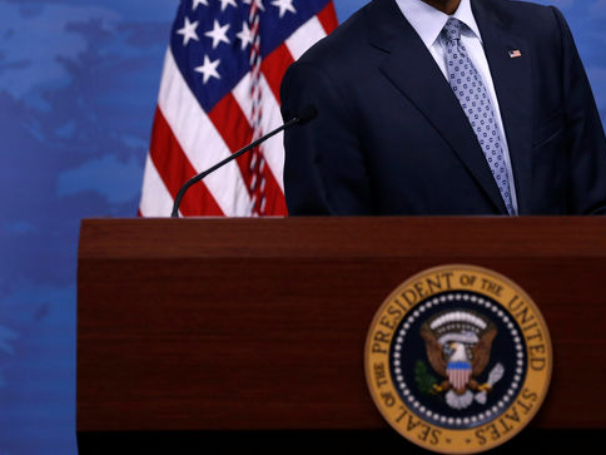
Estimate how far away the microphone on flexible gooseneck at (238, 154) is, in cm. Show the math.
Opposite edges: (171, 211), (311, 108)
Real size ≈ 19.2 cm
Apparent size = sqrt((311 - 171)^2 + (211 - 108)^2) = 174 px
Focal length ≈ 5850 px
Depth = focal length * real size / apparent size = 5850 * 19.2 / 174 = 645.5 cm
